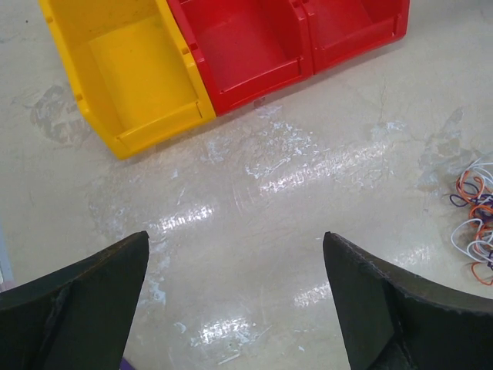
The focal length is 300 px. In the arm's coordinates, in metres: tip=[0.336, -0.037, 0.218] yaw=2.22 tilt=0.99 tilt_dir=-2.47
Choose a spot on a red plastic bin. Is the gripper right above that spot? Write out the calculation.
Red plastic bin: pixel (250, 46)
Spot straight below the gripper: (247, 234)
Gap right in the picture ≈ 0.004 m
Gap up in the picture ≈ 0.232 m
Picture right, in the arm's axes = (cos(yaw), sin(yaw)) = (cos(2.22), sin(2.22)) = (-0.605, 0.797)
Picture up, in the arm's axes = (-sin(yaw), cos(yaw)) = (-0.797, -0.605)
Move = gap right × picture right + gap up × picture up = 0.004 × (-0.605, 0.797) + 0.232 × (-0.797, -0.605) = (-0.187, -0.137) m
New position = tip + move = (0.336, -0.037) + (-0.187, -0.137) = (0.149, -0.174) m
Distance to move = √((-0.187)² + (-0.137)²) = 0.232 m
Lined up (within 0.02 m)? 0.232 ≥ 0.02, so no
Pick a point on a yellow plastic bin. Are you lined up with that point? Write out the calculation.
Yellow plastic bin: pixel (141, 92)
Spot straight below the gripper: (247, 234)
Gap right in the picture ≈ -0.131 m
Gap up in the picture ≈ 0.173 m
Picture right, in the arm's axes = (cos(yaw), sin(yaw)) = (cos(2.22), sin(2.22)) = (-0.605, 0.797)
Picture up, in the arm's axes = (-sin(yaw), cos(yaw)) = (-0.797, -0.605)
Move = gap right × picture right + gap up × picture up = -0.131 × (-0.605, 0.797) + 0.173 × (-0.797, -0.605) = (-0.059, -0.209) m
New position = tip + move = (0.336, -0.037) + (-0.059, -0.209) = (0.277, -0.246) m
Distance to move = √((-0.059)² + (-0.209)²) = 0.217 m
Lined up (within 0.02 m)? 0.217 ≥ 0.02, so no
